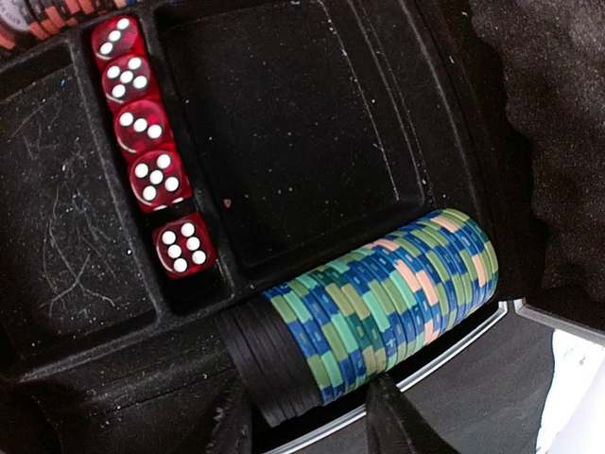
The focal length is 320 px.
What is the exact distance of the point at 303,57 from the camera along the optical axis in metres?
0.109

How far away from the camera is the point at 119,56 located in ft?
0.254

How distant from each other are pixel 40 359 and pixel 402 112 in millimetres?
155

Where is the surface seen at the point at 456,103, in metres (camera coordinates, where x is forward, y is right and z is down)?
(0.090, 0.048, -0.039)

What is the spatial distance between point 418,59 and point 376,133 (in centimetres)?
3.5

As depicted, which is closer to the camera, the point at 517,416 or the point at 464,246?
the point at 464,246

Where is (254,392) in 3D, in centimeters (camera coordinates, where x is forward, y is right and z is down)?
(7.4, -1.3, 4.3)

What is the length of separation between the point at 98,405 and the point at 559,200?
18.3 cm

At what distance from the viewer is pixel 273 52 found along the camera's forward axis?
0.347 feet

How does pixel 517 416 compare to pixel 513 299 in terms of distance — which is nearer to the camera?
pixel 513 299

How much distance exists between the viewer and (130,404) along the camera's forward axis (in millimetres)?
95

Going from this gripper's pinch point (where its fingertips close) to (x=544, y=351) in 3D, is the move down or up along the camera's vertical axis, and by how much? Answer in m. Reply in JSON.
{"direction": "down", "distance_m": 0.036}

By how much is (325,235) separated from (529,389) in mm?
198

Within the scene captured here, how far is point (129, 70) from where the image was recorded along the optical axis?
78mm

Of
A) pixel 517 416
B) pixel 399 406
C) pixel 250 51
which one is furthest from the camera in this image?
pixel 517 416

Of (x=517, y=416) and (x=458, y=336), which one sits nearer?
(x=458, y=336)

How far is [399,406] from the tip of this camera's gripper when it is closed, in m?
0.033

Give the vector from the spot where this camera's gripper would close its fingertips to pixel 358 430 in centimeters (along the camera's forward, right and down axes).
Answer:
(3.8, 2.5, 4.6)

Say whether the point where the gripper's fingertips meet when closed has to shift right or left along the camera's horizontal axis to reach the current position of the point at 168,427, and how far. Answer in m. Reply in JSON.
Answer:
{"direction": "left", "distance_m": 0.052}

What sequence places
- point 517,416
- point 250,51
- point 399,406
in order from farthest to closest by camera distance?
point 517,416, point 250,51, point 399,406

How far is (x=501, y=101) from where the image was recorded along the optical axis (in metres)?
0.092

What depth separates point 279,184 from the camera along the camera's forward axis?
0.356 feet

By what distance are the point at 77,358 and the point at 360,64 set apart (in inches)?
5.56

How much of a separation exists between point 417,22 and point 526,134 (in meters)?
0.054

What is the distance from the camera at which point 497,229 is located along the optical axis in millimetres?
99

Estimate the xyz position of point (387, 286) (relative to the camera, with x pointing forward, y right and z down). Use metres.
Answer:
(0.084, 0.022, 0.016)

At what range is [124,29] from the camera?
76 mm
